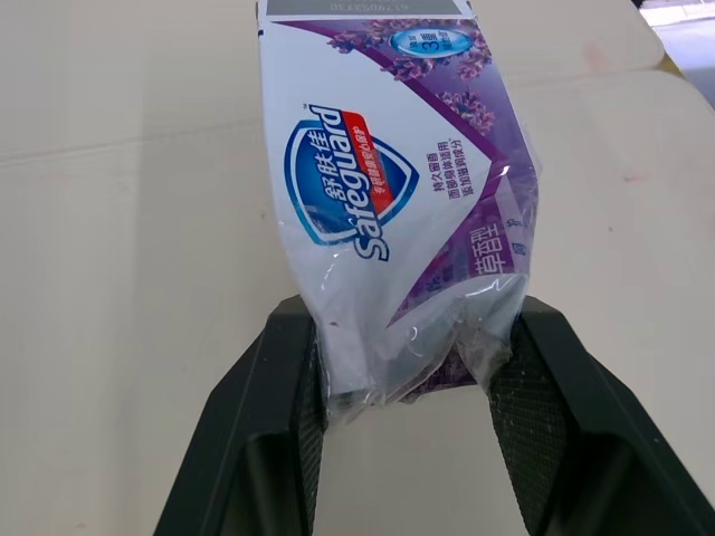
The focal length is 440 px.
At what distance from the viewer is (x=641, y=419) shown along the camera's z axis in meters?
0.06

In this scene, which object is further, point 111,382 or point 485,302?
point 111,382

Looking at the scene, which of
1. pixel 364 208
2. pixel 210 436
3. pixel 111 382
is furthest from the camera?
pixel 111 382

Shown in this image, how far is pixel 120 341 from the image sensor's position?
0.461 ft

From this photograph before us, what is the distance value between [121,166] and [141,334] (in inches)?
3.17

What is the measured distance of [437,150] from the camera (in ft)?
0.30

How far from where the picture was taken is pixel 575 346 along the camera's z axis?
0.228 feet

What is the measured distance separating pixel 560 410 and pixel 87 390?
13.3cm

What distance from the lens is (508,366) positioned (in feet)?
0.26

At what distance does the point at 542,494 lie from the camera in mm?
68

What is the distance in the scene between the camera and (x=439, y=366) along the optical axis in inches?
3.29

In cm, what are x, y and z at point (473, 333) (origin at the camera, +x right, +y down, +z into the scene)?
(2.0, 1.2, 7.9)

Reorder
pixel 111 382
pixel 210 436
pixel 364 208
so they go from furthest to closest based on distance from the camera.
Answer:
pixel 111 382, pixel 364 208, pixel 210 436

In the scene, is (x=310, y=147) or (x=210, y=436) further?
(x=310, y=147)

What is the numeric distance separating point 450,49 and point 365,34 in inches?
0.86

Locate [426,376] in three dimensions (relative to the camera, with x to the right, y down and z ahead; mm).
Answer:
(12, 19, 79)

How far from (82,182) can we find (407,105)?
0.473 ft

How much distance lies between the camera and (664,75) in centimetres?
22.2

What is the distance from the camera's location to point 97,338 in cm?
14.1

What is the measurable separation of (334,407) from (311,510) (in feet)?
0.05

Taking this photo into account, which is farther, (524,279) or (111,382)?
(111,382)

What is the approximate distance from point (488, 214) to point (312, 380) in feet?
0.15

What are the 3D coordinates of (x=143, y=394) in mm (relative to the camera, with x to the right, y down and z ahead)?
(-66, 38, 132)
